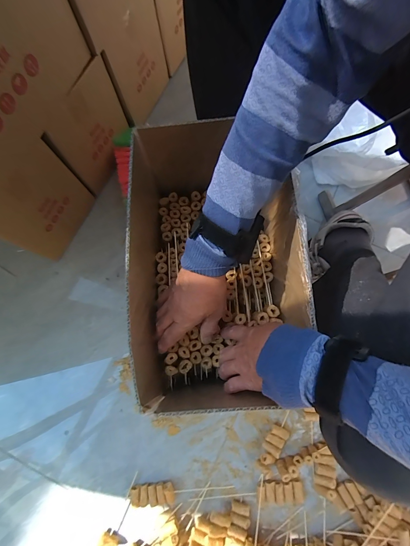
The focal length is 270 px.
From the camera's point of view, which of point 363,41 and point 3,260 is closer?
point 363,41

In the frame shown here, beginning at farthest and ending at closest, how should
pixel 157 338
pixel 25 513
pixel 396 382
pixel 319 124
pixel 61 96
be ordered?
pixel 25 513, pixel 61 96, pixel 157 338, pixel 319 124, pixel 396 382

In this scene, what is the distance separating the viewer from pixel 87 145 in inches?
23.72

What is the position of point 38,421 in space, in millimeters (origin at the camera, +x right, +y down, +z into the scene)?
(-368, 330, 596)

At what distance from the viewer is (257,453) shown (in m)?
0.563

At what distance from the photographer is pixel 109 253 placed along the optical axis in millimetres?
686

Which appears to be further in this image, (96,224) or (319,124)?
(96,224)

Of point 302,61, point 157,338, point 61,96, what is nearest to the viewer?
point 302,61

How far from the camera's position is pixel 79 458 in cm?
57.8

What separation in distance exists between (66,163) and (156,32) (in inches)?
15.62

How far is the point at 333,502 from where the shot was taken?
0.518 m

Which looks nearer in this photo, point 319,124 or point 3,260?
point 319,124

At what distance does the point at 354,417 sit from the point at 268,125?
262mm

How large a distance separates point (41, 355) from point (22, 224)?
296 mm

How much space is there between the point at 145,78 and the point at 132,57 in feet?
0.188

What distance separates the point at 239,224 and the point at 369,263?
0.284 m

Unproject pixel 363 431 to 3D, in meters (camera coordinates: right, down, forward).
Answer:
(0.124, 0.124, 0.208)

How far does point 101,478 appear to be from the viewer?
0.570m

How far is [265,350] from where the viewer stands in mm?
272

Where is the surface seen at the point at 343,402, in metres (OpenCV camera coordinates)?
(0.114, 0.107, 0.219)

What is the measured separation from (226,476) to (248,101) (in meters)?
0.668

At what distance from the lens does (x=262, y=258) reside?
0.464m

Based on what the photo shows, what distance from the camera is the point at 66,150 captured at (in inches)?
22.07
